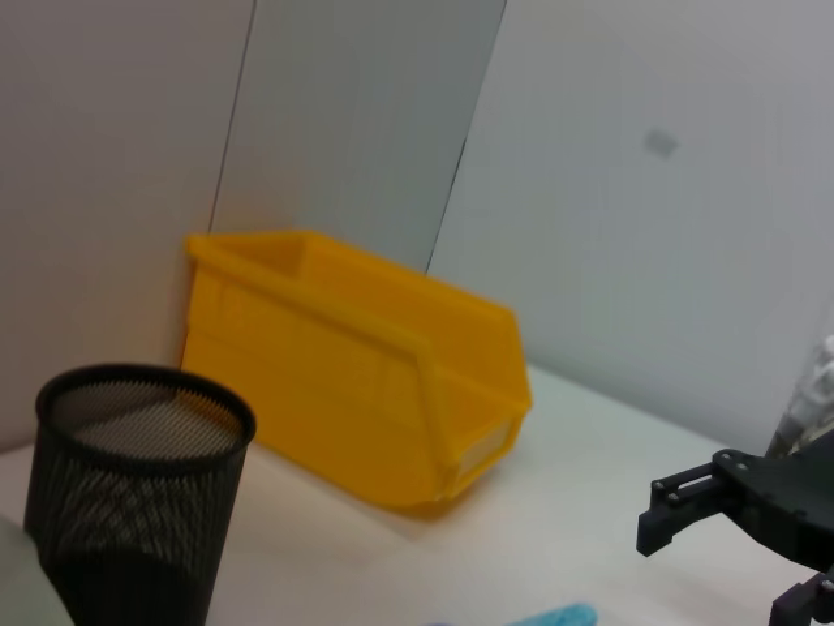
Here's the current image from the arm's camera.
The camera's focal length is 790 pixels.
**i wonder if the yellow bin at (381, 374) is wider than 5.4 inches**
Yes.

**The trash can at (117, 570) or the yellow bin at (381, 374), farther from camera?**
The yellow bin.

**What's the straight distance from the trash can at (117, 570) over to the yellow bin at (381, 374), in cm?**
19.5 centimetres.

